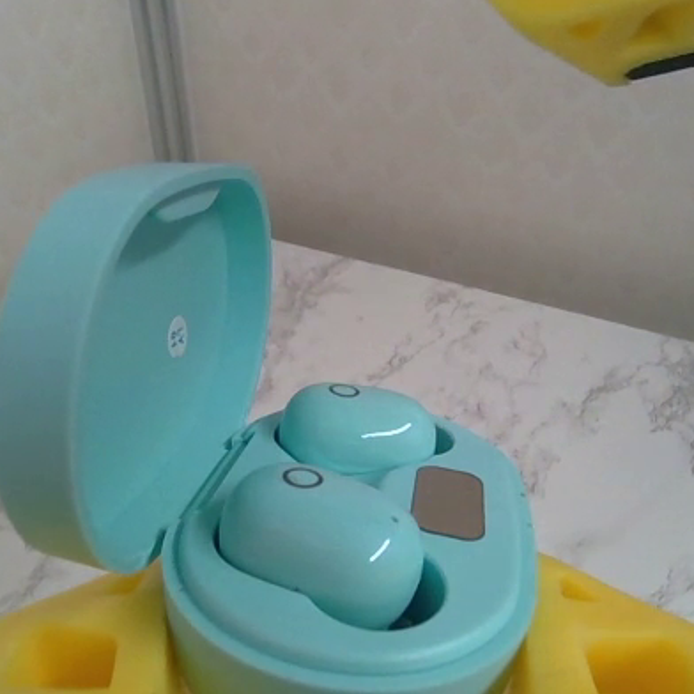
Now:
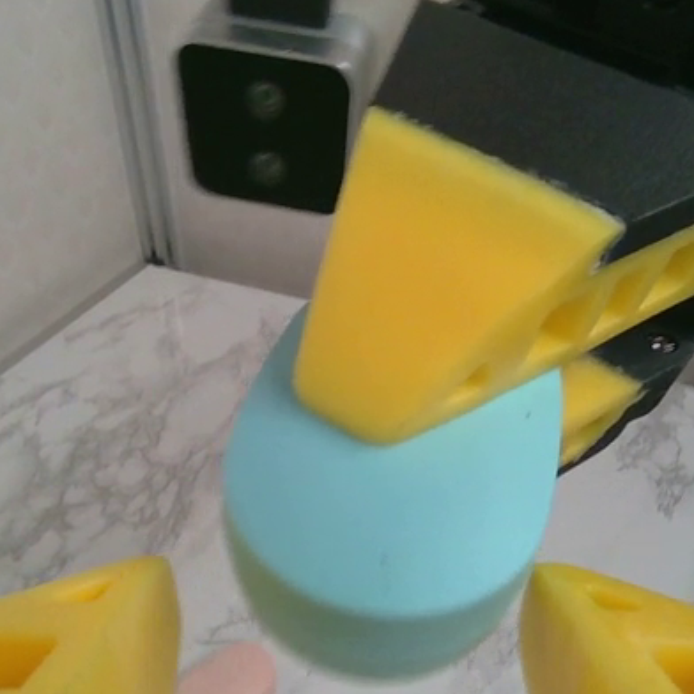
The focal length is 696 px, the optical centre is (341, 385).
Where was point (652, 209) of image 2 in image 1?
moved
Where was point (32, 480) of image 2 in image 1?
hidden
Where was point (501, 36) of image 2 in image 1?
out of view
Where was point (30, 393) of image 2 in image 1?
hidden
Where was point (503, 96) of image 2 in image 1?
moved
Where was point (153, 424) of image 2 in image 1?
hidden
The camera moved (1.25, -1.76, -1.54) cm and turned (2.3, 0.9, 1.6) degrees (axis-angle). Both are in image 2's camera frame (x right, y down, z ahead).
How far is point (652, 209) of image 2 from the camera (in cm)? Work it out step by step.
In image 1: it moved, so can't triangulate
Depth ≈ 7.3 cm
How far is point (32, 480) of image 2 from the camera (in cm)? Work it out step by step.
In image 1: hidden, so can't triangulate
Depth ≈ 55.6 cm
